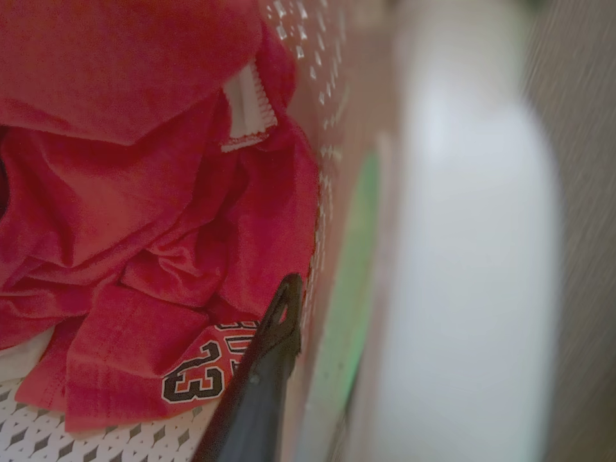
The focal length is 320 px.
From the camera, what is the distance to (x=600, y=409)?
0.642 ft

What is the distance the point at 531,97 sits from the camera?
0.164 m

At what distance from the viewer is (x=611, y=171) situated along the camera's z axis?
167mm

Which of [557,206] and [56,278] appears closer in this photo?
[56,278]

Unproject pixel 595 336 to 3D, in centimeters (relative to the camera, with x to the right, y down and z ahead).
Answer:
(17.8, 6.6, 19.0)

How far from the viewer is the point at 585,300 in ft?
0.611

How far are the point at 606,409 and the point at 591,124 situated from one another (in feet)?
0.590

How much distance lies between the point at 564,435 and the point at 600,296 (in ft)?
0.332

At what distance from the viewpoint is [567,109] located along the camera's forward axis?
16.3cm

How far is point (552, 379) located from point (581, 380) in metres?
0.018

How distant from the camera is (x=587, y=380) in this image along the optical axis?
0.644ft

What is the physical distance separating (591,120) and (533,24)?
0.060 meters

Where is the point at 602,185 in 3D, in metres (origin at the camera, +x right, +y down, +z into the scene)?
(0.163, -0.025, 0.169)

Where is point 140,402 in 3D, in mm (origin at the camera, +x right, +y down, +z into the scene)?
(-73, 75, 138)

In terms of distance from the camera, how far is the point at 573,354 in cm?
19.5

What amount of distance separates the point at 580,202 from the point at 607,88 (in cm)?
6.1

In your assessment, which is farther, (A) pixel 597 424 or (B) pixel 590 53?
(A) pixel 597 424

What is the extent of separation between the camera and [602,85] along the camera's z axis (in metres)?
0.157

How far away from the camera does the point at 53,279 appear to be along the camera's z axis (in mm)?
131

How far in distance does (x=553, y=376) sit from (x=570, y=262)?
0.257 ft

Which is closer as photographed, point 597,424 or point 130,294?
point 130,294
